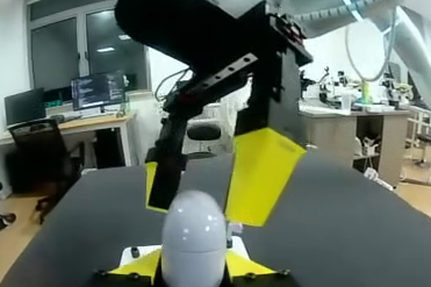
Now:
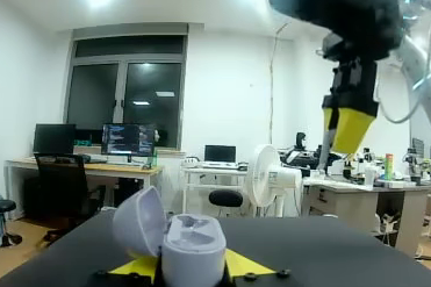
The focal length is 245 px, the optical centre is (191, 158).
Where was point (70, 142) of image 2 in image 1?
[41, 106]
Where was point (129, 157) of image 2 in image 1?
[102, 107]
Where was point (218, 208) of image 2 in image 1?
[198, 143]
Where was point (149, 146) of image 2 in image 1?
[120, 93]
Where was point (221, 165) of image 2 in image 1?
hidden
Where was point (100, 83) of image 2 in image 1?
[60, 39]
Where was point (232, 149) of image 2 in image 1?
hidden
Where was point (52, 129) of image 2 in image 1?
[21, 98]
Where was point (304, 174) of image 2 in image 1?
hidden
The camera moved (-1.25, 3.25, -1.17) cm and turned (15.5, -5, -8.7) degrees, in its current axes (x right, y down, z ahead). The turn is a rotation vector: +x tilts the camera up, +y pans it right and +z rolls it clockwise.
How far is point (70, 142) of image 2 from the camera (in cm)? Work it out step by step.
Same point in image 1: (41, 106)
Lens distortion: too large to triangulate
Depth by eye ~ 242.6 cm
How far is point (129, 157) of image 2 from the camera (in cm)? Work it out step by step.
Same point in image 1: (102, 107)
Lens distortion: too large to triangulate
Depth by eye ~ 250.1 cm
